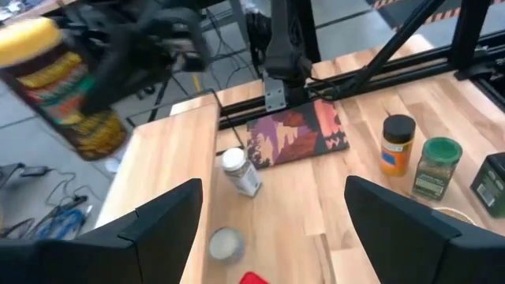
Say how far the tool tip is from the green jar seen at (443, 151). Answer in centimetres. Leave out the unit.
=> 33.9
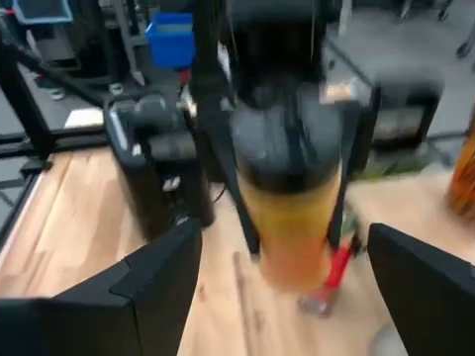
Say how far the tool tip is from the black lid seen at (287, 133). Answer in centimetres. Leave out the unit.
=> 3.7
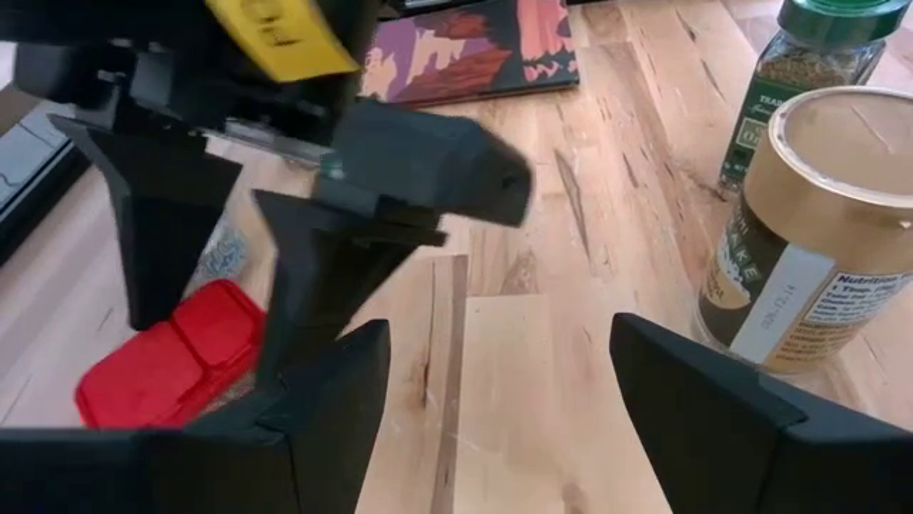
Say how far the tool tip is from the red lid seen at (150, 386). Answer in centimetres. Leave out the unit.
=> 12.9
